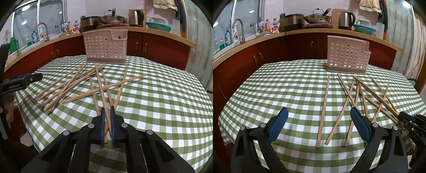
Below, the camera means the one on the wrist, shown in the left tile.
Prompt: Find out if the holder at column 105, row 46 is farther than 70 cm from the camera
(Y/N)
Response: N

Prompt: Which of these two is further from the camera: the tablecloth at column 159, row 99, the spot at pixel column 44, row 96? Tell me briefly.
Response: I'd go with the spot at pixel column 44, row 96.

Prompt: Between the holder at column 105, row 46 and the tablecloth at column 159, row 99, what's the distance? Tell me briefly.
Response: Approximately 26.6 cm.

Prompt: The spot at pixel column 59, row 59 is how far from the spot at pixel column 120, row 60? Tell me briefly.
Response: The distance is about 49.1 cm.

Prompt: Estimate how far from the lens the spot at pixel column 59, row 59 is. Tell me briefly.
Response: It's 52.5 cm away.

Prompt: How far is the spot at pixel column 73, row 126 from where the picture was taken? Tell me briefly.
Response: That's 12.6 cm.

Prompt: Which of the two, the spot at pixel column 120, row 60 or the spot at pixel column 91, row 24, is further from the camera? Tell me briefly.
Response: The spot at pixel column 91, row 24 is further.

